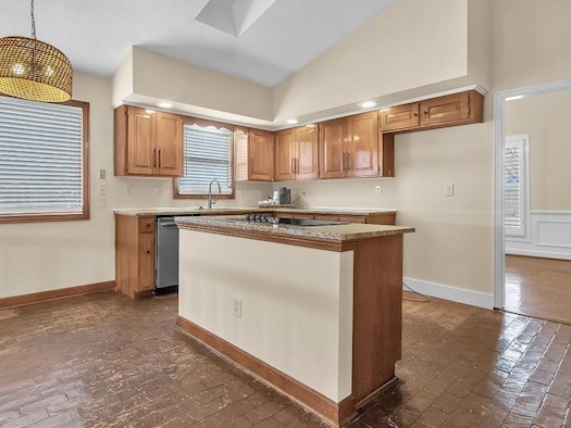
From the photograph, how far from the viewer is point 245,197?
18.0 ft

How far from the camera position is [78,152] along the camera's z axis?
388 cm

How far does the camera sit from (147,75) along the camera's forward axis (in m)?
3.67

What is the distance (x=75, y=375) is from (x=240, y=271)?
1.22 m

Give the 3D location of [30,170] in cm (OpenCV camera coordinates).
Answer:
(-271, -47, 355)

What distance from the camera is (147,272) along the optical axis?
377 centimetres

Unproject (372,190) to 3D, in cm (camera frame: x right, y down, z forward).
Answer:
(112, -30, 462)

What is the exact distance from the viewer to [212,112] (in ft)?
14.7

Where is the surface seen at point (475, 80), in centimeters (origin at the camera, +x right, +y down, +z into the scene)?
(176, -124, 338)

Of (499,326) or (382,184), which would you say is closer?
(499,326)

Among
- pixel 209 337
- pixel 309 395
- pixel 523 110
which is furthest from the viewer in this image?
pixel 523 110

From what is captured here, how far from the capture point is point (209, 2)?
3.40 m

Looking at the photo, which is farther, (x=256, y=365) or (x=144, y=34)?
(x=144, y=34)

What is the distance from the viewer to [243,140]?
17.2 feet

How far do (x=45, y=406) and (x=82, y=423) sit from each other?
302mm

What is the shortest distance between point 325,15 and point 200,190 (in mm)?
2683

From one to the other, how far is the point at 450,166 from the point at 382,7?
5.96ft

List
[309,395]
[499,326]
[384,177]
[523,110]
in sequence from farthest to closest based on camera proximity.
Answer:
[523,110] → [384,177] → [499,326] → [309,395]

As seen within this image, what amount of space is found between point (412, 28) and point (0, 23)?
375 centimetres

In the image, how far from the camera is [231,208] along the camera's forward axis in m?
5.12

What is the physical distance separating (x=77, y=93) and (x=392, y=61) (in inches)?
135

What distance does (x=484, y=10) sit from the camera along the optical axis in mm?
3530

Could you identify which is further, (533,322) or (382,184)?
(382,184)
